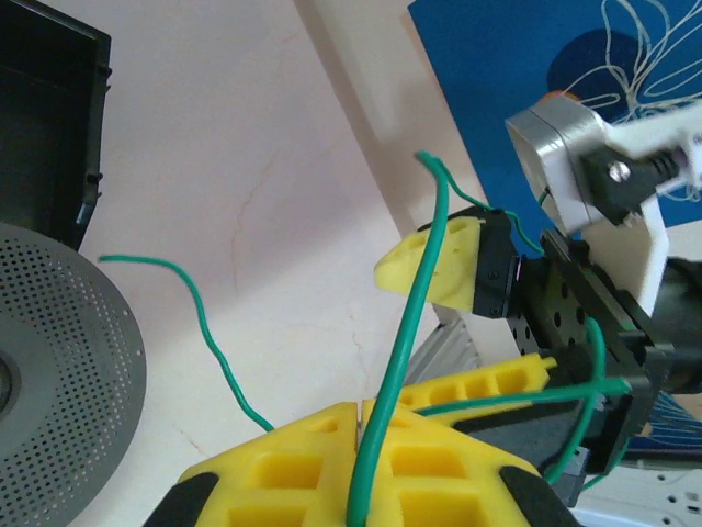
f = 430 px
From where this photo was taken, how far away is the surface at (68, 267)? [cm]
about 28.7 centimetres
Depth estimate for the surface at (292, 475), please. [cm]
about 7.3 centimetres
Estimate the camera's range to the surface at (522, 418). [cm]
about 12.9 centimetres
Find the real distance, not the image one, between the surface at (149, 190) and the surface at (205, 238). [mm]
about 69 millimetres
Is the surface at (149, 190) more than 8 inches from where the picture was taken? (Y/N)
Y
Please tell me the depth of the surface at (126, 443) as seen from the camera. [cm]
about 28.7 centimetres
